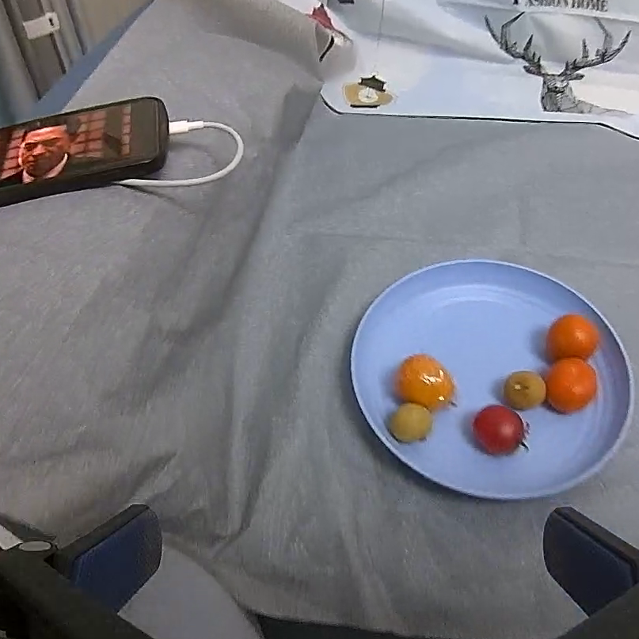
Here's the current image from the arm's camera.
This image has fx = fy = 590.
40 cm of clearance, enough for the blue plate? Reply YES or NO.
YES
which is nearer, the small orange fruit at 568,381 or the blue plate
small orange fruit
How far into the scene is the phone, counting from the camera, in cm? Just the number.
31.0
